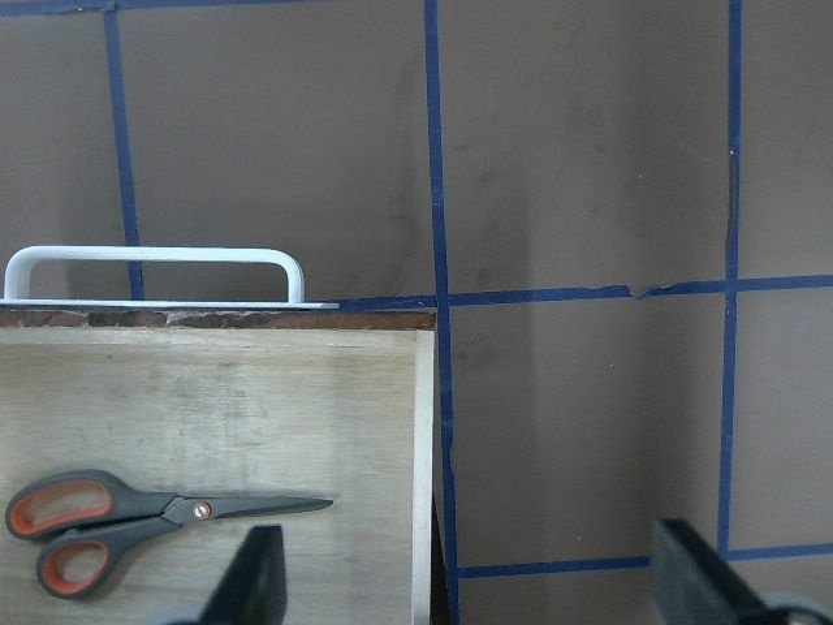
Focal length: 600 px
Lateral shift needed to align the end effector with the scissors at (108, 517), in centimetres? Just about 20.4cm left.
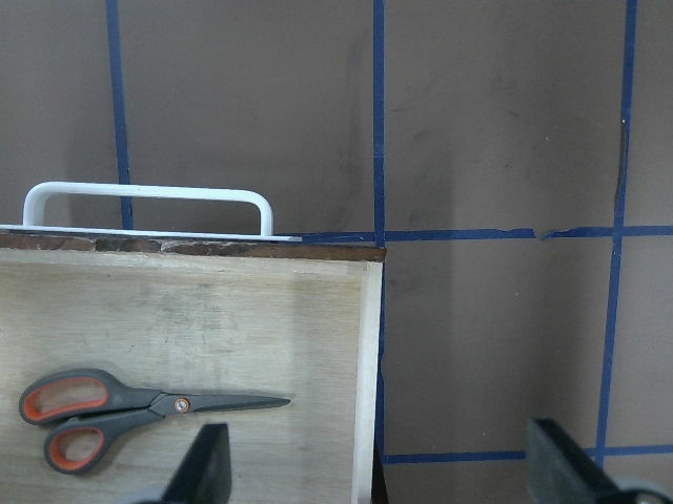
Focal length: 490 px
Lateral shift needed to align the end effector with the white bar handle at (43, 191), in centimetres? Just about 21.1cm left.
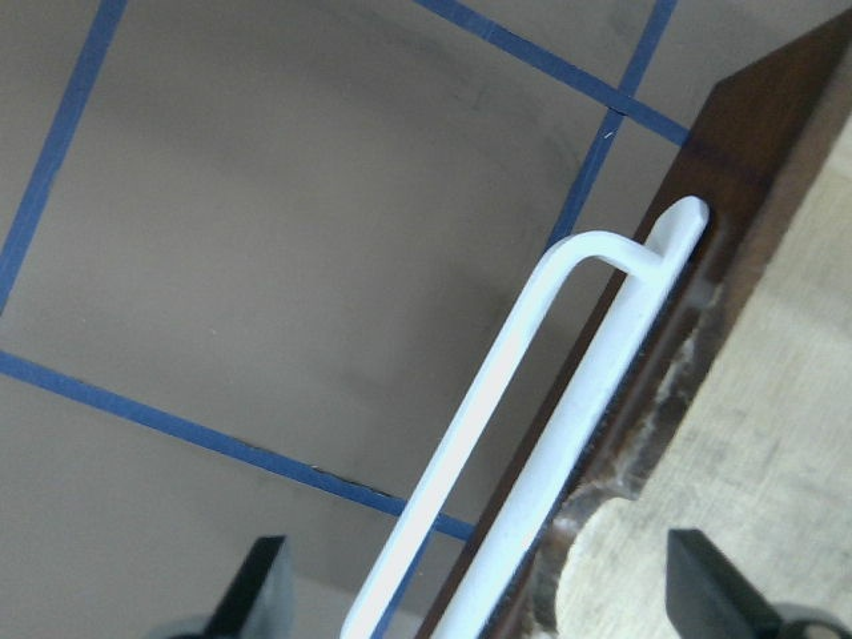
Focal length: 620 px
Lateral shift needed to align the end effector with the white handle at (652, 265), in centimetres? Just about 5.3cm right.
